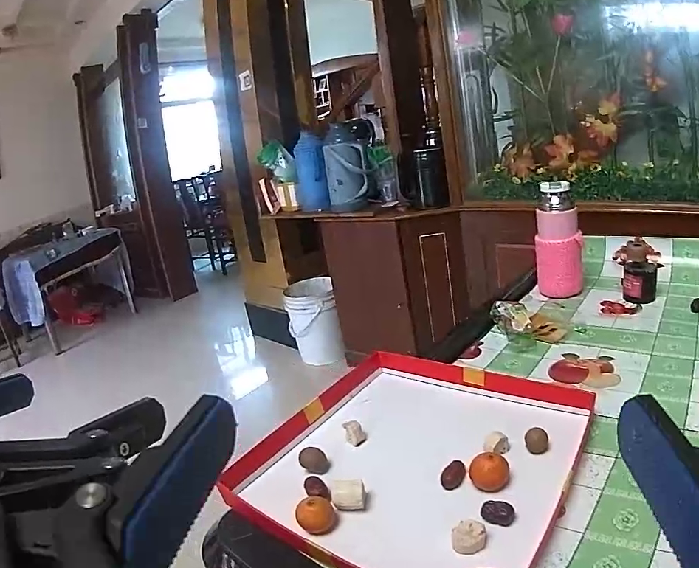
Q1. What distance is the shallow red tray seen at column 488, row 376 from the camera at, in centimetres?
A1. 45.6 cm

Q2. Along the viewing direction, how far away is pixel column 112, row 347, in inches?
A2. 113.9 in

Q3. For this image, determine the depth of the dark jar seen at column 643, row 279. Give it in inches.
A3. 22.9 in

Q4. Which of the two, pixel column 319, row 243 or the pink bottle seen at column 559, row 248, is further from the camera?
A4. pixel column 319, row 243

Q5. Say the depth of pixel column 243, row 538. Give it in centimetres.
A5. 32.9 cm

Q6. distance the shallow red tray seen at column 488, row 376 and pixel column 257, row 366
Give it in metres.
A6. 1.995 m

